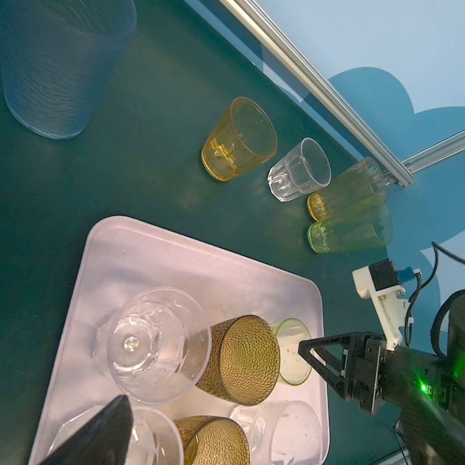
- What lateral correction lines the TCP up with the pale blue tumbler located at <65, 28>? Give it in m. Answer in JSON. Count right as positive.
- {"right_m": -0.124}
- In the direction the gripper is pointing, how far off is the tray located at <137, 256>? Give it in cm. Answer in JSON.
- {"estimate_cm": 20.0}
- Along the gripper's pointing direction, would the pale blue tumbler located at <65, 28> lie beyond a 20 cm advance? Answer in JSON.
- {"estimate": false}
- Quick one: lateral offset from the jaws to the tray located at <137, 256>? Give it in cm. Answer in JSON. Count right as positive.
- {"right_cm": -13.8}
